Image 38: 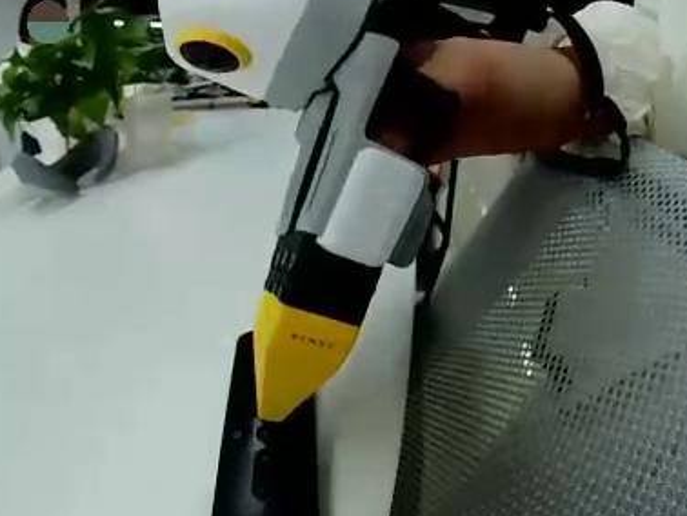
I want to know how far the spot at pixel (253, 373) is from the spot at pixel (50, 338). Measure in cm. About 14.5 centimetres.
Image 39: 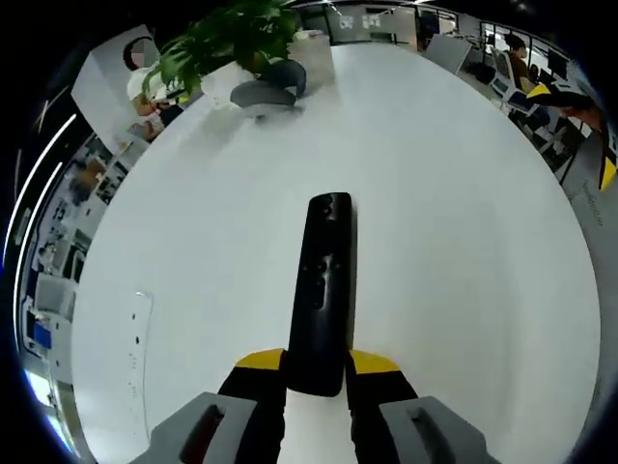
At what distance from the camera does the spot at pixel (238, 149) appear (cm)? About 27.3 centimetres.
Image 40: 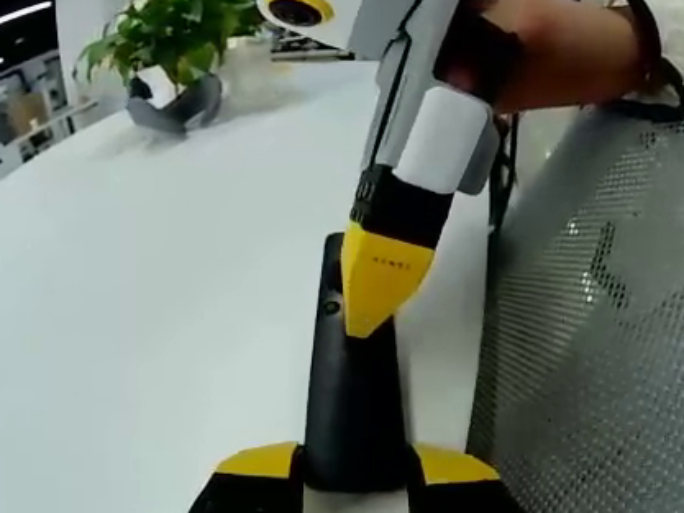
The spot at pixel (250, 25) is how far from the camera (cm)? About 52.8 centimetres.
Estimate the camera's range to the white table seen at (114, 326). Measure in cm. About 17.8 centimetres.
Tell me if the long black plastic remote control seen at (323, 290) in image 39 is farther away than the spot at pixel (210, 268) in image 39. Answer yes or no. No.
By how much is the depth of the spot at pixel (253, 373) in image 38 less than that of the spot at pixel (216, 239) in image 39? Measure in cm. 3.8 centimetres.
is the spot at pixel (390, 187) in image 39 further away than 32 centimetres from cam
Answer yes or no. No.
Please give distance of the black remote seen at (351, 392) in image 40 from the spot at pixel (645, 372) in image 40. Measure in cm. About 11.2 centimetres.
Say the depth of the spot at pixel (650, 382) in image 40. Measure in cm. About 8.1 centimetres.
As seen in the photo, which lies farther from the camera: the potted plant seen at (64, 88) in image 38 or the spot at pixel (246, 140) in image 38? The spot at pixel (246, 140) in image 38.
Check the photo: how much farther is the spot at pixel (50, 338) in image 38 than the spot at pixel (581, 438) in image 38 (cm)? About 8.0 centimetres.
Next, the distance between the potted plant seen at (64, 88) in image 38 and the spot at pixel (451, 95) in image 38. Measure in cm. About 60.2 centimetres.
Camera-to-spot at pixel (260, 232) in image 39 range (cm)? About 18.7 centimetres.
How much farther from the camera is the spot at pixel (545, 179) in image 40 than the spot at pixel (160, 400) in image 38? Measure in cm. 3.6 centimetres.
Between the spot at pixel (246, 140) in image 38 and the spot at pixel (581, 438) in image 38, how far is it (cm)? About 75.5 centimetres.
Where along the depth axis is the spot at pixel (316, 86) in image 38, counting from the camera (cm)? About 13.7 centimetres.
